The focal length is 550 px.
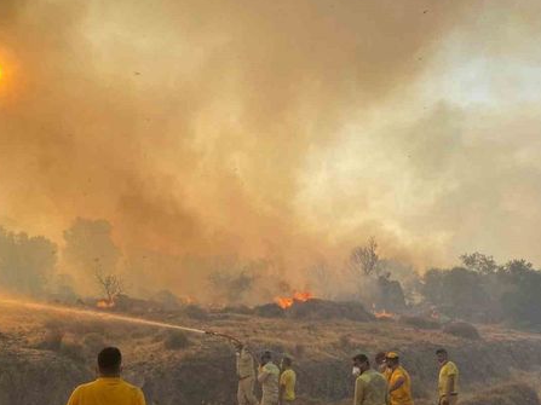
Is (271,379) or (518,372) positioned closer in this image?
(271,379)

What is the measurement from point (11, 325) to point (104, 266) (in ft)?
166

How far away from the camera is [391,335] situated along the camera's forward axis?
3388 centimetres

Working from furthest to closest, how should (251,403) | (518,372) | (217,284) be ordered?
1. (217,284)
2. (518,372)
3. (251,403)

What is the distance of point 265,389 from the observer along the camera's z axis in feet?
42.1

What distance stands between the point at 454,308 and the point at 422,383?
3987cm

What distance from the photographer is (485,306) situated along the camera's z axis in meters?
60.7

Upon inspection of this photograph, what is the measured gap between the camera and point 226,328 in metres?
29.5

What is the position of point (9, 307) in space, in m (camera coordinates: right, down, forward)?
(-14.18, 5.72, 29.21)

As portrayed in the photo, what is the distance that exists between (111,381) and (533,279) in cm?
5939

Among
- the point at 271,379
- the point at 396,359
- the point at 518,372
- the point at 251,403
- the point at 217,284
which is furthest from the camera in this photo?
the point at 217,284

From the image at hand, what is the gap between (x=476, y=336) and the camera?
122 ft

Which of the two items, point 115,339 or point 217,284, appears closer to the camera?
point 115,339

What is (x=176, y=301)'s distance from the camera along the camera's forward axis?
55278mm

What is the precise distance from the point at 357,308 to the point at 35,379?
32233 mm

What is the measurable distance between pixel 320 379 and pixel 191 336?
19.3ft

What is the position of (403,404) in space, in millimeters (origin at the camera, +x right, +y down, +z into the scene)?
(2556, 3888, 10481)

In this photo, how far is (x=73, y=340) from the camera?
20344 mm

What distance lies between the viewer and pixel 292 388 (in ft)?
43.1

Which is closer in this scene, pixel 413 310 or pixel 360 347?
pixel 360 347

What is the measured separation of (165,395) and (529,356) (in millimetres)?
27171

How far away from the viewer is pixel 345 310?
4344cm

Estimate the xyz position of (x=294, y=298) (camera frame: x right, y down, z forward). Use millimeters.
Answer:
(2242, 8925, 50736)
